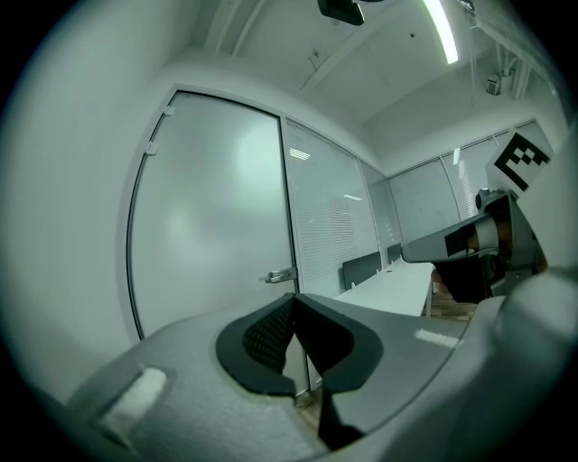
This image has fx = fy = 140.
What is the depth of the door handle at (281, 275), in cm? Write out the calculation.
Actual size ~ 19.8 cm
Opposite edges: (263, 279), (296, 272)
Size in pixels = sqrt((296 - 263)**2 + (279 - 272)**2) = 34 px
Distance from the camera = focal length * actual size / size in pixels = 140 * 19.8 / 34 = 81.5 cm
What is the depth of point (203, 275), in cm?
54.5
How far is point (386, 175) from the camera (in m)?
2.413
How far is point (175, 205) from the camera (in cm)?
52.6
